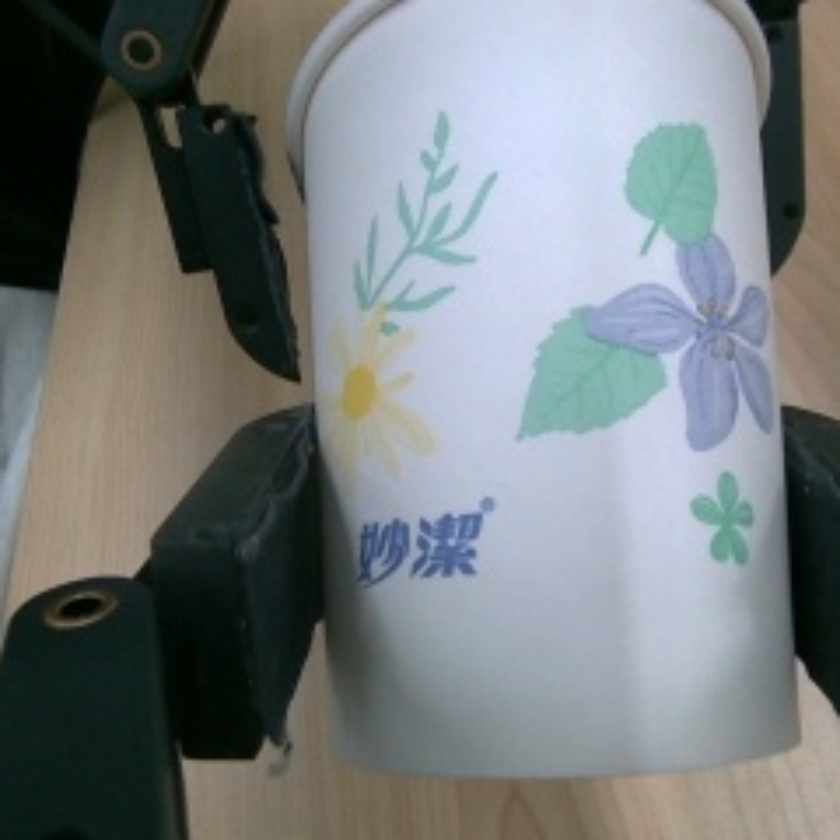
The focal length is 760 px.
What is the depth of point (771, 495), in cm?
7.8
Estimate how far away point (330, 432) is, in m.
0.083
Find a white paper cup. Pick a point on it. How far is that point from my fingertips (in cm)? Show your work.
Where the fingertips would meet: at (537, 463), depth ≈ 11.2 cm
White paper cup: at (523, 134), depth ≈ 7.4 cm
Ahead = object depth − fingertip depth = 7.4 − 11.2 = -3.8 cm
Right of the fingertips ≈ -0.4 cm
Down from the fingertips ≈ -3.4 cm
Straight-line distance = √(ahead² + right² + down²) = √((-3.8)² + (-0.4)² + (-3.4)²) = 5.1 cm
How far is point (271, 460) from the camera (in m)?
0.080
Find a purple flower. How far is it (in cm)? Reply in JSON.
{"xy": [645, 323], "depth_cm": 7.3}
